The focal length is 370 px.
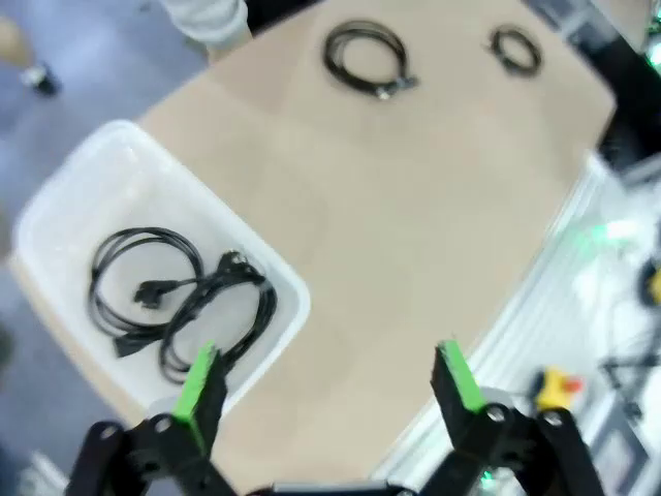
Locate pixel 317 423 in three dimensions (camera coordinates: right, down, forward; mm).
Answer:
(-15, 221, 463)

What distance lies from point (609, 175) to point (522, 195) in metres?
0.530

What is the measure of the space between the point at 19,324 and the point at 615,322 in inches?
81.83

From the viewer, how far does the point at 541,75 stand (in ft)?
2.171

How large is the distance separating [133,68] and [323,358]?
1.680 meters

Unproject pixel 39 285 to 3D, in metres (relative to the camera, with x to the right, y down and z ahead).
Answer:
(-0.319, 0.033, 0.326)

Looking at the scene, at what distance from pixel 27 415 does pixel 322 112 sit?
1.638 meters

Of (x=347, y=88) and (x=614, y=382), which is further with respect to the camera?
(x=614, y=382)

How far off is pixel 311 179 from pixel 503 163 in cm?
33.8

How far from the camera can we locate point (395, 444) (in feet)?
1.549

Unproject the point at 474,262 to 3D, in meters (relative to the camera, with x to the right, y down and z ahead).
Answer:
(0.223, 0.011, 0.544)

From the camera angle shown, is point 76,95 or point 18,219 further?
point 76,95

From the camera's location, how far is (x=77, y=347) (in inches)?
16.69

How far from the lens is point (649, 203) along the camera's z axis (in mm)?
644

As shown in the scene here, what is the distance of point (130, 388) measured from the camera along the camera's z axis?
325mm

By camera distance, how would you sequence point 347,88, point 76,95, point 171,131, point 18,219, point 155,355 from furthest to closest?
point 76,95
point 18,219
point 347,88
point 171,131
point 155,355

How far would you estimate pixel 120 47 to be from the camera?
1459 millimetres

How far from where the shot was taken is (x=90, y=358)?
0.425m

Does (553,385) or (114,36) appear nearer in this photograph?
(553,385)

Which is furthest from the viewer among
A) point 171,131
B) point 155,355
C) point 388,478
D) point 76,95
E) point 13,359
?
point 76,95

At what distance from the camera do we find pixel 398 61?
591 mm

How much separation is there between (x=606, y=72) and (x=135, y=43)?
94.65 inches

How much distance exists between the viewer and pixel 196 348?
17.85 inches
